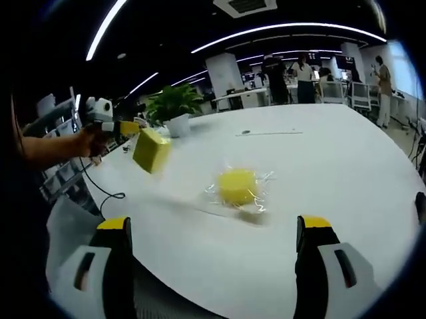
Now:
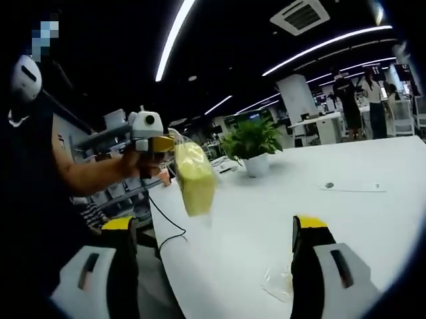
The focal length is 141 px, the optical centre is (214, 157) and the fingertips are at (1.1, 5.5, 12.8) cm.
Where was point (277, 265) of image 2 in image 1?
[202, 188]
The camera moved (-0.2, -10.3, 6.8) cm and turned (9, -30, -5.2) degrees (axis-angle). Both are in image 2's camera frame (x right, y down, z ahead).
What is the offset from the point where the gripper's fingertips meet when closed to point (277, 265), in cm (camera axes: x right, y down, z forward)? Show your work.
Same point in image 1: (202, 188)
Lens distortion: too large to triangulate
Depth by eye ≈ 21.7 cm
Right of the camera ≈ 13.9 cm
Down from the camera ≈ 23.8 cm
From the fingertips = (right, down, depth) - fingertips = (13.9, 23.8, 21.7) - (1.1, 5.5, 12.8) = (12.8, 18.3, 8.9) cm
Is that point where the fingertips would close? no
